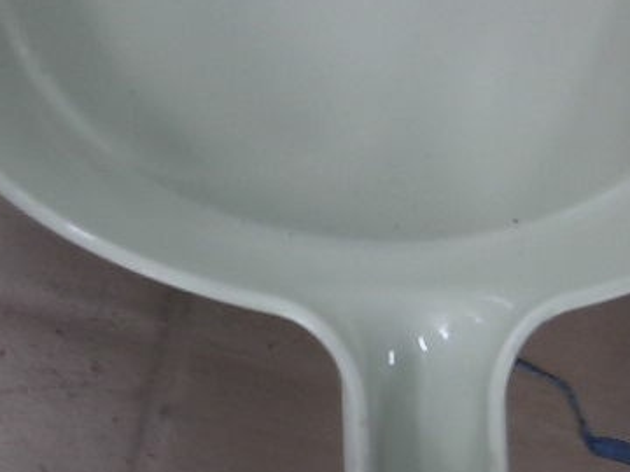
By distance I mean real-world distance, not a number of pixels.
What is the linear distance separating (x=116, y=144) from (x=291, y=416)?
18.8 centimetres

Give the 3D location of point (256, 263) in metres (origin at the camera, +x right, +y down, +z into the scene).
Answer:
(-0.012, 0.006, 0.174)

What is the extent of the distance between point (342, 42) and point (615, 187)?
7.9cm

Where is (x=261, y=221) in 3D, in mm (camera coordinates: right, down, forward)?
(-13, -4, 203)

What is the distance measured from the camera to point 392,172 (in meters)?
0.21

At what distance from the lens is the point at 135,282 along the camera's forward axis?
1.150ft

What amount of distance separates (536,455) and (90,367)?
0.20 meters

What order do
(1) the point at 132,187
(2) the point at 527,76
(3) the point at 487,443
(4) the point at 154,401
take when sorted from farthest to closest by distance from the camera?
(4) the point at 154,401, (2) the point at 527,76, (1) the point at 132,187, (3) the point at 487,443

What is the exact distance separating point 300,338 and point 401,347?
0.20 m

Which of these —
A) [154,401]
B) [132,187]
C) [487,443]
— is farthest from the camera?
[154,401]

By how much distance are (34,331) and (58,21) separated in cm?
18.3

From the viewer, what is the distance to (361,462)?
14.8 cm

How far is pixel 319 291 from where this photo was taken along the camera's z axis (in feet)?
0.54

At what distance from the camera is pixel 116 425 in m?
0.36

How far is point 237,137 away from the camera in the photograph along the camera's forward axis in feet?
0.69

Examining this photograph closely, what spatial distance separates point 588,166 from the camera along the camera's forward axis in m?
0.21

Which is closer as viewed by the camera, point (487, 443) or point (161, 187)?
point (487, 443)

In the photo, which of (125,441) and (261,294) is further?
(125,441)

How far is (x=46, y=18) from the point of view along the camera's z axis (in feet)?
0.67

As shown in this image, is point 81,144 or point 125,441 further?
point 125,441

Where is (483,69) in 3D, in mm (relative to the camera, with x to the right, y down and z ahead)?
(44, -44, 215)

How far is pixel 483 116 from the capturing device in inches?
8.41

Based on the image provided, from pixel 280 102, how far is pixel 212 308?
0.16 meters
